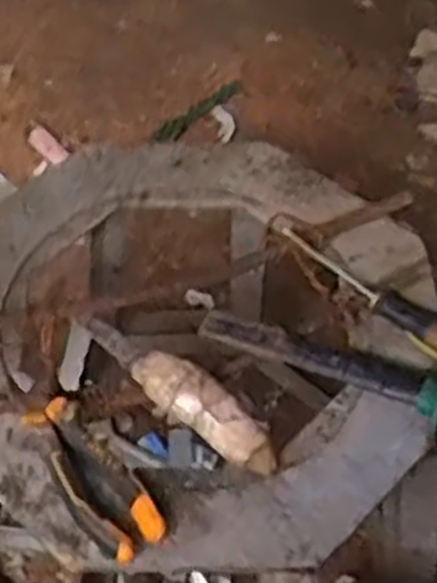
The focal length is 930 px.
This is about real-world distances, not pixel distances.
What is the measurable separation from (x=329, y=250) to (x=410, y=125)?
717 millimetres

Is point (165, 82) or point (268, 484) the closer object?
point (268, 484)

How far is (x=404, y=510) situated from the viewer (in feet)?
2.71

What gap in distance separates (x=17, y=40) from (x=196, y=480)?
3.484 feet

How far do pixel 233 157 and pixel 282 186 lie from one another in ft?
0.17

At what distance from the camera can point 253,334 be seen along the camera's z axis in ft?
2.38

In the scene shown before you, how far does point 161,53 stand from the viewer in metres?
1.46

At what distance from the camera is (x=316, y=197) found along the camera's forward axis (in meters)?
0.82

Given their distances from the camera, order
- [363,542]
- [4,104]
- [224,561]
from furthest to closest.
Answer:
[4,104]
[363,542]
[224,561]

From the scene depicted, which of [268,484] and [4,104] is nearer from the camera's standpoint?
[268,484]

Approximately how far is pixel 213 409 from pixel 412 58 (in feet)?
3.58

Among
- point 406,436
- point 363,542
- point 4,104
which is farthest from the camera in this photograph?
point 4,104

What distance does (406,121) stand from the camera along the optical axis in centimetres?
142.9

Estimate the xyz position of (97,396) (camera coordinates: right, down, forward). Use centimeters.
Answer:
(-14.2, 12.3, 108.5)

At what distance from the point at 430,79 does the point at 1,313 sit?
100.6 cm

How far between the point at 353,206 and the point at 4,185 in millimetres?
660

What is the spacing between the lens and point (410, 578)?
0.95 metres

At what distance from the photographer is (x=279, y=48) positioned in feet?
4.95

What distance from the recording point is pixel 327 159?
1448mm

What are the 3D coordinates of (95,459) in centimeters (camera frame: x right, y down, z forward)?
(-8.4, 11.5, 63.2)

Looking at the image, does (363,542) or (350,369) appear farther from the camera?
(363,542)

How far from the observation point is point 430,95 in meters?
1.49

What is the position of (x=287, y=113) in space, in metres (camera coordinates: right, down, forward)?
(0.105, -0.274, 1.448)
